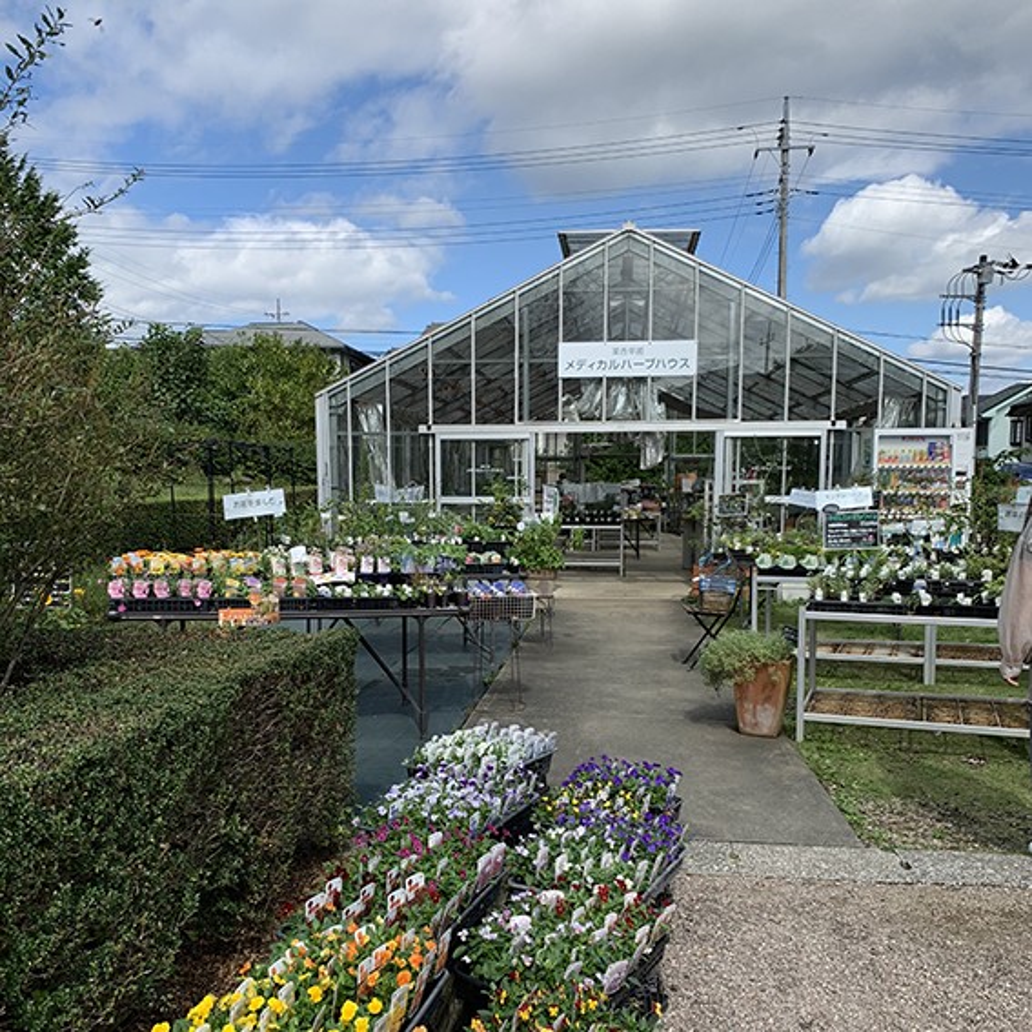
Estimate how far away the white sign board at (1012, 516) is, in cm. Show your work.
Edge pixels: (1013, 502), (1013, 533)
True size ≈ 23.1 cm
Size in the image = 533 − 502 = 31 px
Focal length ≈ 790 px
Distance from the camera = focal length × true size ÷ size in the image = 790 × 23.1 ÷ 31 = 588.7 cm
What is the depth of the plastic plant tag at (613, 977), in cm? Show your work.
Edge pixels: (626, 960), (606, 994)
True size ≈ 9.1 cm
Size in the image = √((626 − 606)² + (994 − 960)²) = 39 px
Distance from the camera = focal length × true size ÷ size in the image = 790 × 9.1 ÷ 39 = 184.3 cm
